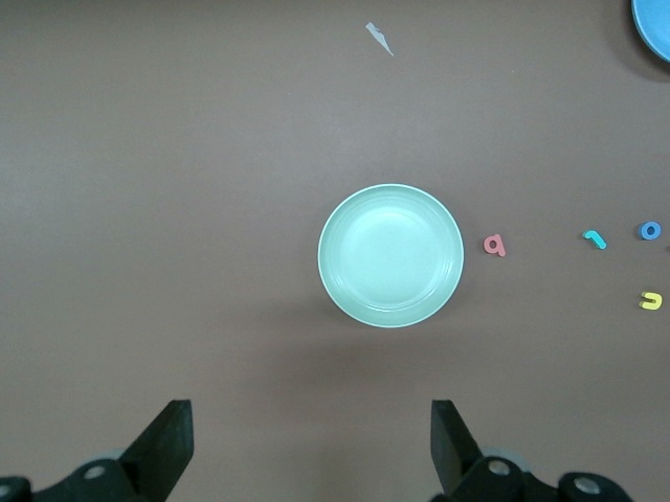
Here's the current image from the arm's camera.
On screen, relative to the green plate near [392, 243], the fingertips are lower.
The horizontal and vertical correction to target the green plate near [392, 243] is 8 centimetres right and 4 centimetres up.
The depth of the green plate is 57 centimetres.
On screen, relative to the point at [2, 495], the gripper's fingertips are higher.
